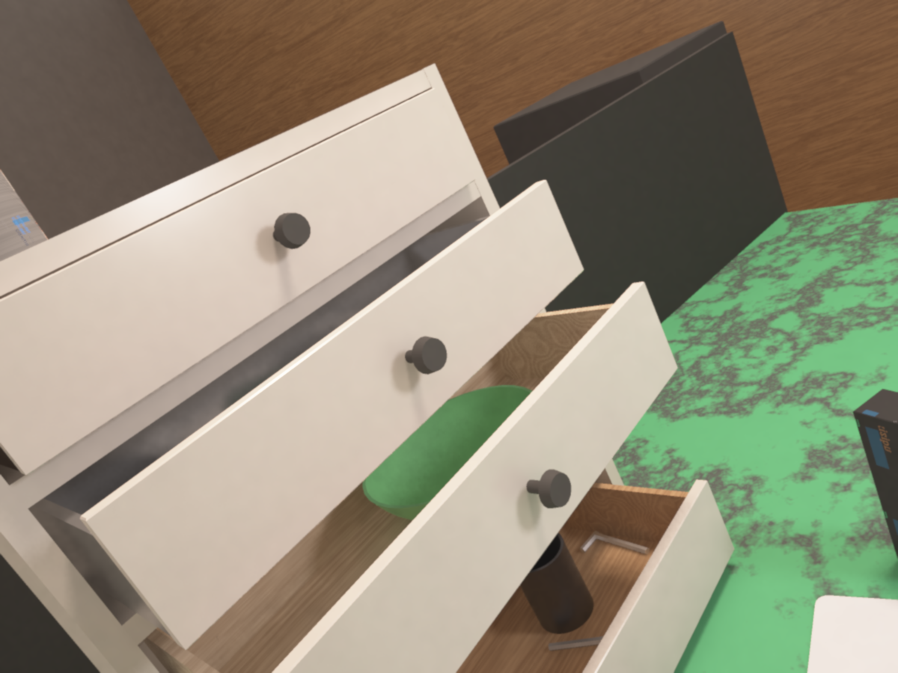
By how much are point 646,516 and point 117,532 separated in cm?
59.1

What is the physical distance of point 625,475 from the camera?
97.0 centimetres

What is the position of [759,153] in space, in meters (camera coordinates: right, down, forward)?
(0.693, -0.409, 1.517)

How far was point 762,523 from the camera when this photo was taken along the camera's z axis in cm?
77.8

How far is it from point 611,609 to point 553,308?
57.5 cm

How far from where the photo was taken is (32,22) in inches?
111.74

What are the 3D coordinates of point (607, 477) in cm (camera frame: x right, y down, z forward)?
(19.1, 17.0, 81.8)

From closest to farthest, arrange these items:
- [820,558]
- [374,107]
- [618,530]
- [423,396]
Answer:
1. [423,396]
2. [374,107]
3. [820,558]
4. [618,530]

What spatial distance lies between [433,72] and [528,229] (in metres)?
0.196

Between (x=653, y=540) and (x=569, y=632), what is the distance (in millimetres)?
151

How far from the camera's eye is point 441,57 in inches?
119.41

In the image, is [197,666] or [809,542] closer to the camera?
[197,666]

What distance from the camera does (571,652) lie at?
0.710 metres

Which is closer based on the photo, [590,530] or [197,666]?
[197,666]

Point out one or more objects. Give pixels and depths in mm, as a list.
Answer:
- hex key (613, 541): 821 mm

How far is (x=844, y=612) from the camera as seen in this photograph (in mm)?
634

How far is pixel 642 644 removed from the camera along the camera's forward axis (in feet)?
1.993

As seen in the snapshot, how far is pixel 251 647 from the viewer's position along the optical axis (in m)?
0.558
